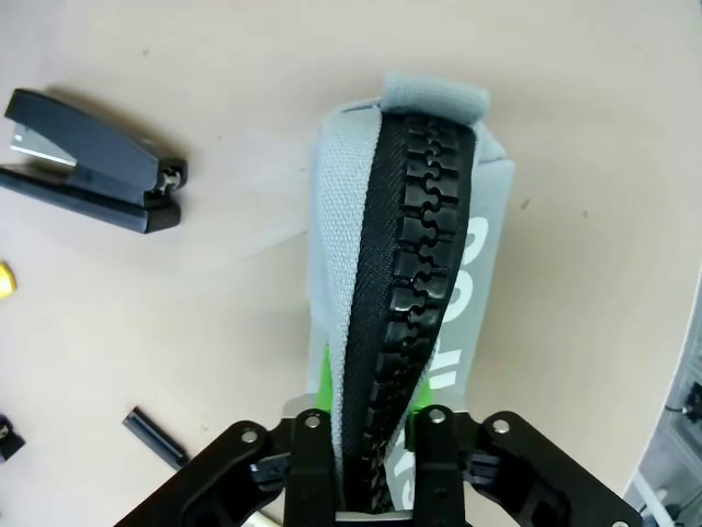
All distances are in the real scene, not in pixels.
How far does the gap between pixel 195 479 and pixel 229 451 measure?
1.2cm

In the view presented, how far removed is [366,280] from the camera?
87mm

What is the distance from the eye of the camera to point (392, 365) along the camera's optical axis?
90mm

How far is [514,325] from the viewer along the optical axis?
0.172 meters

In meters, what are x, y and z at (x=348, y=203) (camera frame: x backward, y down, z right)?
(-0.087, -0.015, -0.002)

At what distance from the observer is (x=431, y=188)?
85mm

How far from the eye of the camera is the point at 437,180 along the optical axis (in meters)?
0.085

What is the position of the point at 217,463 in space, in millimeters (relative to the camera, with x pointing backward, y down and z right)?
(-85, 46, -34)

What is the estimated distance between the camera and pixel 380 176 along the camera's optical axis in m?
0.085

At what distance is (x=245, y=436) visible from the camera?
95 mm

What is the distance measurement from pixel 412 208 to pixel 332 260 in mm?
21

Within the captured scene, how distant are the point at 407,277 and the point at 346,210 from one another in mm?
20

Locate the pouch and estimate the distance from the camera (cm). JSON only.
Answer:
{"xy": [349, 210], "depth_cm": 8.7}

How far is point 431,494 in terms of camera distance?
74 mm
